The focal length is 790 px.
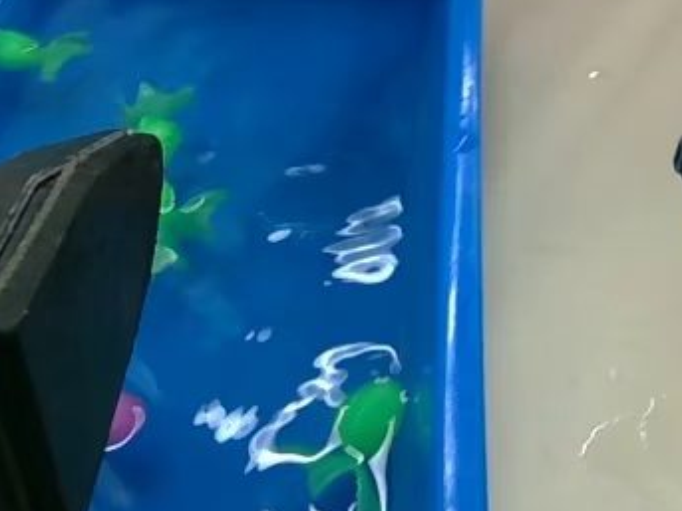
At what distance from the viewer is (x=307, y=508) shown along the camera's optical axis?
215mm

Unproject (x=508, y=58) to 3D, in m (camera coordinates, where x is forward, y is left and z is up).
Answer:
(0.316, -0.069, 0.082)

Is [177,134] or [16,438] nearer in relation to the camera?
[16,438]

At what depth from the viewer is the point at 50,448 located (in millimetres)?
66

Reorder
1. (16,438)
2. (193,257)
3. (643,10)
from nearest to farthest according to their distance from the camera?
(16,438), (193,257), (643,10)

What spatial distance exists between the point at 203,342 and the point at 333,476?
0.057 meters

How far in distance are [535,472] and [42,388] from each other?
0.600ft

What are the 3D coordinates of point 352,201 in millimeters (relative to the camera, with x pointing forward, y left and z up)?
(267, -4, 19)

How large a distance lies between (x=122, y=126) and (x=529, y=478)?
0.185 metres

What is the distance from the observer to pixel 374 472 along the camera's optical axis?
216mm

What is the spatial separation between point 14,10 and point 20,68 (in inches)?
0.94

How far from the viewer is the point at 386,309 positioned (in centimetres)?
24.7

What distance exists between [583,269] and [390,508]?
0.332ft

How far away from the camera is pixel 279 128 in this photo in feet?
0.922

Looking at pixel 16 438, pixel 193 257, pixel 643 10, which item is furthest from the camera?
pixel 643 10

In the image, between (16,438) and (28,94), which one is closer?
(16,438)

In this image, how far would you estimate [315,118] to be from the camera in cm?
28.3

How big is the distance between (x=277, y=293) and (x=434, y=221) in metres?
0.069

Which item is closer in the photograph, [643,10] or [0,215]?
[0,215]

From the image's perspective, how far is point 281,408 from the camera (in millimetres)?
229

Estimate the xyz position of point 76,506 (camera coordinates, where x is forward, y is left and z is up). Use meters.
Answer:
(0.073, 0.024, -0.022)

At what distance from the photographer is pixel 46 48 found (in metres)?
0.305

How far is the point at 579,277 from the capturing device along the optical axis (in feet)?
0.830
